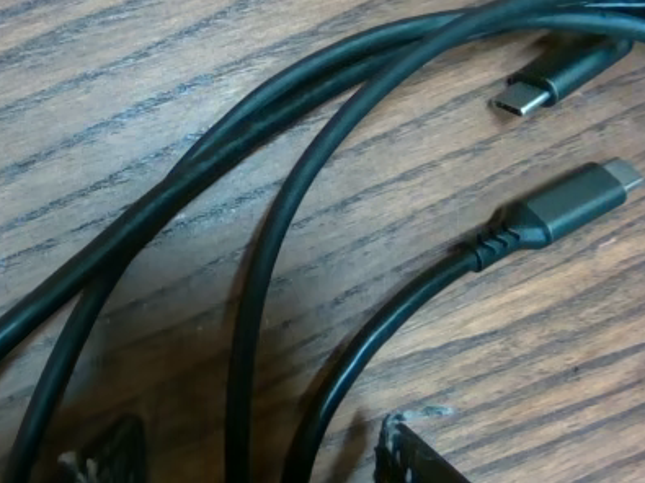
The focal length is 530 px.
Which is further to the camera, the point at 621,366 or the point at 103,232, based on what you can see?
the point at 621,366

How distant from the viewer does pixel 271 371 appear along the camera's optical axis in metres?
0.10

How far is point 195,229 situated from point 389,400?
5.1 centimetres

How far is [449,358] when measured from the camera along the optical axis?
0.362ft

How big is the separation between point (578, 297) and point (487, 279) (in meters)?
0.02

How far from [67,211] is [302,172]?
0.04 m

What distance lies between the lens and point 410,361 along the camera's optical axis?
0.355ft

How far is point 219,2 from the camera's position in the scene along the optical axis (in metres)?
0.10

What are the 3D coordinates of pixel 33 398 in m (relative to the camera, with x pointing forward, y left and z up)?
(0.089, 0.052, -0.028)

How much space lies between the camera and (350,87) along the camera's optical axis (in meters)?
0.11

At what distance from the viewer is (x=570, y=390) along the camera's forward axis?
0.12 m

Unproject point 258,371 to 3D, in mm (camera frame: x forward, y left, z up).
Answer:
(100, 12, -25)

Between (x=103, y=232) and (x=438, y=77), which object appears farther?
(x=438, y=77)

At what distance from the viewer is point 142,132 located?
0.10m

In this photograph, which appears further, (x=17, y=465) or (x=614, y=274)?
(x=614, y=274)

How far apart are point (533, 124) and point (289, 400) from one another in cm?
7.8

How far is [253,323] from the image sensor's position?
99mm

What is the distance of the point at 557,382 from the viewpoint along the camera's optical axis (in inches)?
4.55

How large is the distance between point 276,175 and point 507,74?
56 mm

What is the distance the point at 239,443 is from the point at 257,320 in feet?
0.08

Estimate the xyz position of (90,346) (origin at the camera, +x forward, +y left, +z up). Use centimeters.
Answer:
(9.3, 4.3, -1.9)
